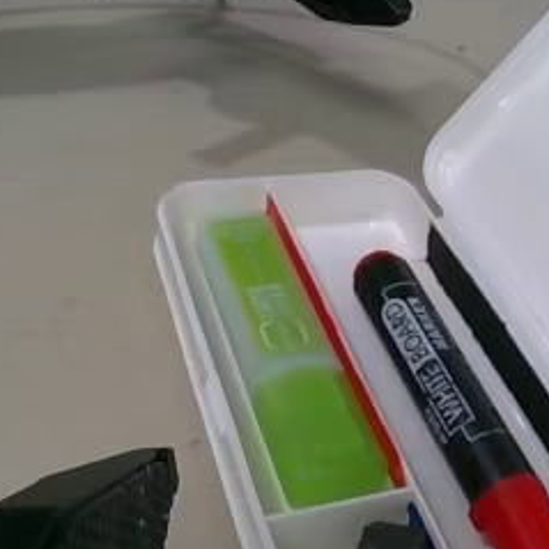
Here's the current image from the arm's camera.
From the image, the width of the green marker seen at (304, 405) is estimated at 1.1 inches.
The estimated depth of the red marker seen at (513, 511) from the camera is 8.9 inches.
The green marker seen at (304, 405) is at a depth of 9.6 inches.
